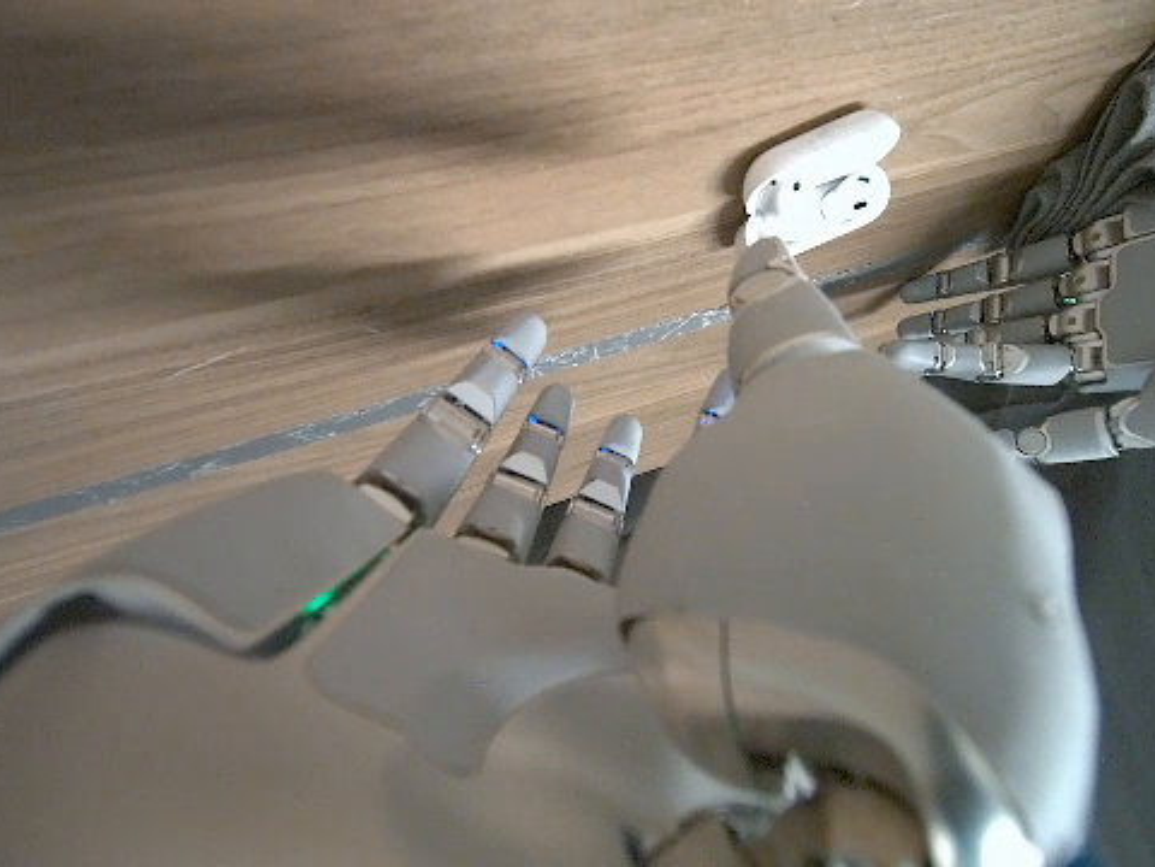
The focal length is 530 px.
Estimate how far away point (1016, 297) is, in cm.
29.8
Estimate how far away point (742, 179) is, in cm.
21.2
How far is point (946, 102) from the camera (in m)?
0.21
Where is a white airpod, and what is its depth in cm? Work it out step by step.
Location: (819, 184)
Edges: (799, 138), (841, 235)
Apparent span = sqrt((841 - 799)^2 + (235 - 138)^2) = 106 px
Physical span ≈ 4.1 cm
Depth = focal length * physical span / apparent span = 530 * 4.1 / 106 = 20.5 cm
